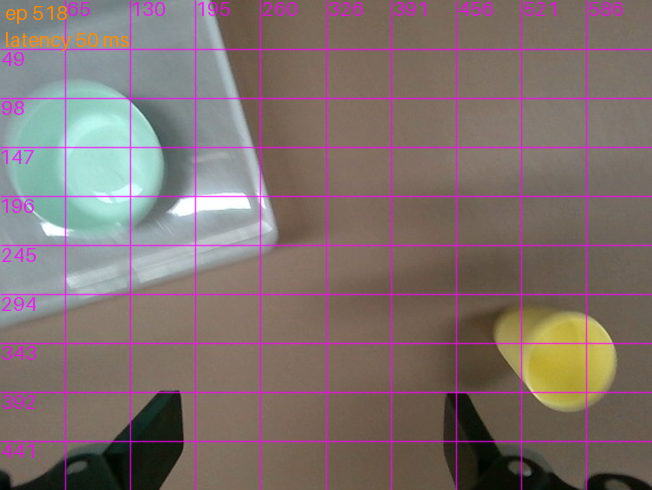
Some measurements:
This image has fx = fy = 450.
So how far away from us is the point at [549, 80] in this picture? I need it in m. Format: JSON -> {"answer_m": 0.406}
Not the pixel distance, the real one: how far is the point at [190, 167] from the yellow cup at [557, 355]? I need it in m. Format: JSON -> {"answer_m": 0.376}
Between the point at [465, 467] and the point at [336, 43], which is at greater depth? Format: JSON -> {"answer": "point at [336, 43]"}
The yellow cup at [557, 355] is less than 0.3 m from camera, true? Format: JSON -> {"answer": false}
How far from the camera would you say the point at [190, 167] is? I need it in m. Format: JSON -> {"answer_m": 0.408}
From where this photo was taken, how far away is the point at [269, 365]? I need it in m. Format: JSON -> {"answer_m": 0.423}
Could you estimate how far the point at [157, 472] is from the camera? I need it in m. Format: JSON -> {"answer_m": 0.132}
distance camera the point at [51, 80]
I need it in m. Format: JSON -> {"answer_m": 0.400}
